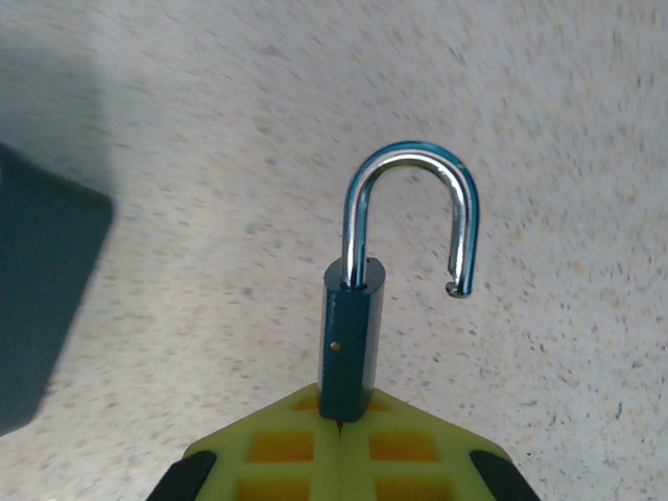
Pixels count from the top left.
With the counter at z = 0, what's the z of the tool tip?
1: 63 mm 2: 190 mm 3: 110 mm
3
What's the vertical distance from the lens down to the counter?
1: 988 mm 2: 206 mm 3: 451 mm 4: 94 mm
2
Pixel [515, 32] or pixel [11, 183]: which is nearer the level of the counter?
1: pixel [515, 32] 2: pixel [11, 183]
1
